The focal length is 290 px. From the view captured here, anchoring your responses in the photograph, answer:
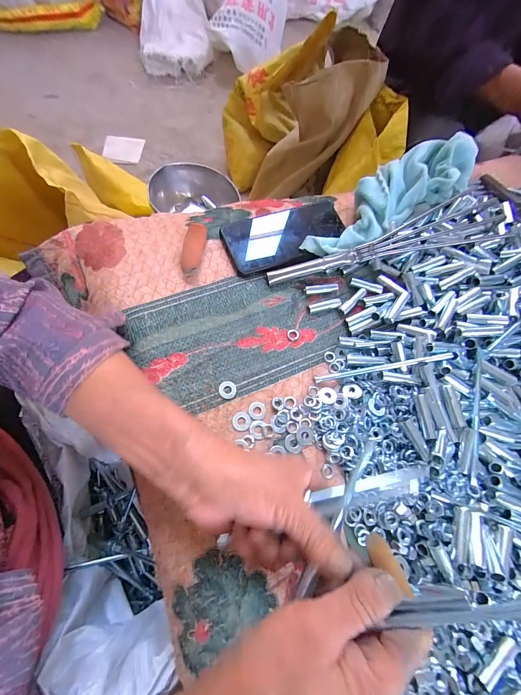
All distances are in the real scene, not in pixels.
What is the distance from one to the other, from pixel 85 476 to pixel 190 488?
0.260 meters

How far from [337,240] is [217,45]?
1.391 metres

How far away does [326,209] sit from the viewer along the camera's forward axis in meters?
0.400

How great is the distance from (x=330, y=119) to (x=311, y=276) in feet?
1.776

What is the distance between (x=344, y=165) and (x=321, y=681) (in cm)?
82.0

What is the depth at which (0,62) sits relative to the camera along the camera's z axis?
108.4cm

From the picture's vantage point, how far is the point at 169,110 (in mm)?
1199

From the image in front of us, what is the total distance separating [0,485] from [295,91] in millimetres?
859

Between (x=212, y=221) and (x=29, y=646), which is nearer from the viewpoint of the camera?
(x=29, y=646)

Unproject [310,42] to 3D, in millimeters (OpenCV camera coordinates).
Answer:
(150, -912, 870)

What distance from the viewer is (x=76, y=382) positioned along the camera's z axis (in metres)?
0.220

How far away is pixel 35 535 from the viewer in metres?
0.265

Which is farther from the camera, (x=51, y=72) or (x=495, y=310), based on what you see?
(x=51, y=72)

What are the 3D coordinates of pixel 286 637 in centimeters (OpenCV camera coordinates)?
(1.5, 16.0, 16.1)

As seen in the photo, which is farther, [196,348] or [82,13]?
[82,13]

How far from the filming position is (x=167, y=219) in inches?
15.89

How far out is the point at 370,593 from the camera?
6.81 inches

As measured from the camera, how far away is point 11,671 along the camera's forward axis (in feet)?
0.594

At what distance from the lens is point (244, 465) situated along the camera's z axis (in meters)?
0.203

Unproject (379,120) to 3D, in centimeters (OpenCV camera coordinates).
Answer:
(28.6, -54.2, 69.6)

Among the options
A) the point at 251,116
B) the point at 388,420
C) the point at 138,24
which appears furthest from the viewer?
the point at 138,24

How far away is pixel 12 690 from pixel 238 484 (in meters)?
0.186

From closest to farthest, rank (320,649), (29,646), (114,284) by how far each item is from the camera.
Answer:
1. (320,649)
2. (29,646)
3. (114,284)
